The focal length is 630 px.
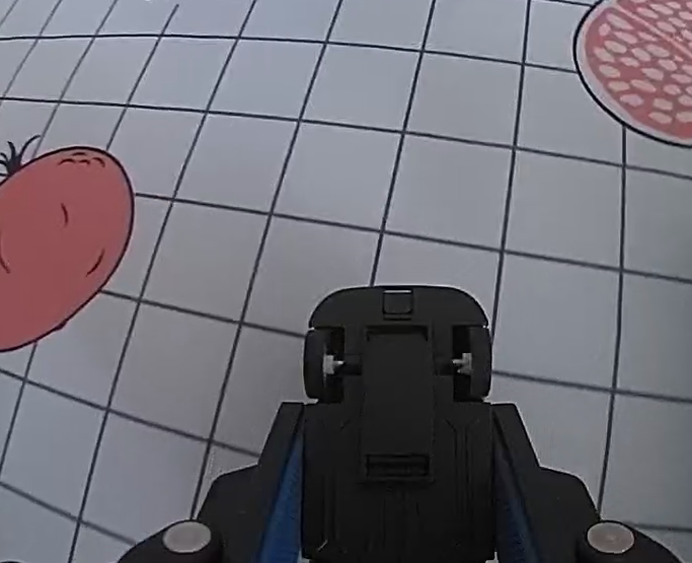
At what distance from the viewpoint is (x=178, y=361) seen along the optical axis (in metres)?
0.14

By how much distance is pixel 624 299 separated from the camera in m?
0.13

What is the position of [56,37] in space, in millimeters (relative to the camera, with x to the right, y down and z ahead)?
(-108, -88, 198)

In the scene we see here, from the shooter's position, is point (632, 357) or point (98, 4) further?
point (98, 4)

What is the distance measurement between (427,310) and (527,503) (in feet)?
0.13

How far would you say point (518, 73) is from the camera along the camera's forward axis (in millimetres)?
159

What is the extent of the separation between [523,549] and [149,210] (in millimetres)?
127

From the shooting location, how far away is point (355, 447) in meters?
0.10

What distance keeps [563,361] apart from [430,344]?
0.04 metres

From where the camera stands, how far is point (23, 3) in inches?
8.34

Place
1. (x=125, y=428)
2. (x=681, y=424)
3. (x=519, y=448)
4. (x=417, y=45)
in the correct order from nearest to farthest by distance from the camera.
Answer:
(x=519, y=448) < (x=681, y=424) < (x=125, y=428) < (x=417, y=45)

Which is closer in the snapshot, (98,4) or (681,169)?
(681,169)

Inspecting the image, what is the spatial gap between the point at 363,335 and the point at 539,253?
0.177 ft

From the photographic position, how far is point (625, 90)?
152 millimetres

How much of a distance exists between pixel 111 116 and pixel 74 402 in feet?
0.28

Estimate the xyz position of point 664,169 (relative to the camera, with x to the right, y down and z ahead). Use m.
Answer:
(0.081, -0.028, 0.142)

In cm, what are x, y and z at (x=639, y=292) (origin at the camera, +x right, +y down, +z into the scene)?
(6.7, 0.3, 13.2)

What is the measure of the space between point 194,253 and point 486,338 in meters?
0.08

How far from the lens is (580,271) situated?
5.38 inches

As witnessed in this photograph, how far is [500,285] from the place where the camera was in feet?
0.46

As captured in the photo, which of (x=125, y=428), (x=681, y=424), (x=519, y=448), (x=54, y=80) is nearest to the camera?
(x=519, y=448)

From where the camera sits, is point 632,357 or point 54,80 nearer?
point 632,357

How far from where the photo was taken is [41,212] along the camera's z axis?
0.554ft
